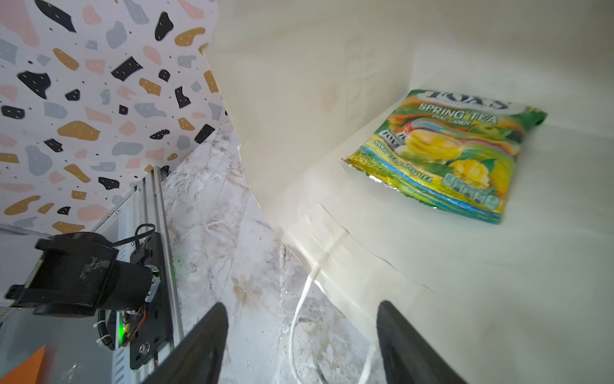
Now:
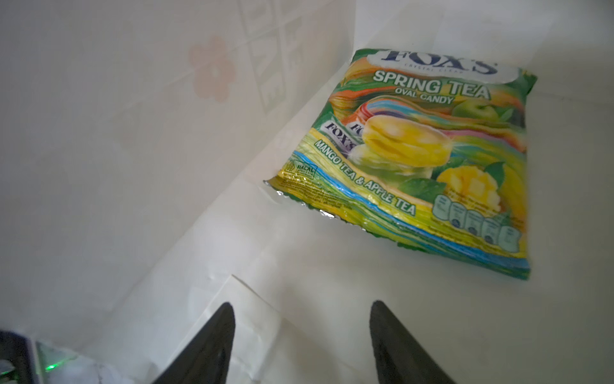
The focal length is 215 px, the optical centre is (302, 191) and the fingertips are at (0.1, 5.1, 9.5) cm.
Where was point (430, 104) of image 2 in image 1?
[455, 125]
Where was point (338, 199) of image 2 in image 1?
[385, 172]
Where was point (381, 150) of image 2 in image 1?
[416, 149]
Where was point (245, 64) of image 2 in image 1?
[342, 96]
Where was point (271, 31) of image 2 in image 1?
[357, 80]
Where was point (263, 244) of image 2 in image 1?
[336, 192]
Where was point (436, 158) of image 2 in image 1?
[451, 154]
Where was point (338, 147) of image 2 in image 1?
[389, 144]
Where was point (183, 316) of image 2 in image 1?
[295, 214]
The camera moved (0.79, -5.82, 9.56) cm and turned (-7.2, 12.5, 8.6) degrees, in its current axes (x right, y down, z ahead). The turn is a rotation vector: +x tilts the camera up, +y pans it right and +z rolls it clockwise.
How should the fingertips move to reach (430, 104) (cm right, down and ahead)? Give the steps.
Match in image 1: (455, 125)
Lens distortion: small
With the camera's turn undone = (455, 125) rotated by (7.2, -12.5, -8.6) degrees = (386, 86)
Disparity in x = 386 - 430 = -44 px
Pixels from centre = 386 - 302 = 84 px
Depth = (focal length * move right - pixels from centre * move ahead) / disparity = (215 * 0.79 - 84 * 9.56) / (-44) = (169.85 - 803.04) / (-44) = -633.19 / (-44) = 14.4 cm
Right of the camera ~ 8.6 cm
Down from the camera ~ -5.4 cm
Offset = (right, down, depth) - fingertips = (8.6, -5.4, 14.4) - (0.1, 5.1, 9.5) = (8.5, -10.5, 4.9) cm
Between the fingers? no
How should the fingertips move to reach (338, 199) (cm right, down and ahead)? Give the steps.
Match in image 1: (385, 172)
Lens distortion: small
With the camera's turn undone = (385, 172) rotated by (7.2, -12.5, -8.6) degrees = (330, 138)
Disparity in y = 138 - 199 = -61 px
Pixels from centre = 138 - 191 = -53 px
Depth = (focal length * move down - pixels from centre * move ahead) / disparity = (215 * (-5.82) - (-53) * 9.56) / (-61) = (-1251.3 - (-506.68)) / (-61) = -744.62 / (-61) = 12.2 cm
Right of the camera = (x - centre x) * depth / focal length = (338 - 302) * 12.2 / 215 = 2.0 cm
Down from the camera = (y - centre y) * depth / focal length = (199 - 191) * 12.2 / 215 = 0.5 cm
Offset = (right, down, depth) - fingertips = (2.0, 0.5, 12.2) - (0.1, 5.1, 9.5) = (1.9, -4.6, 2.7) cm
Between the fingers? no
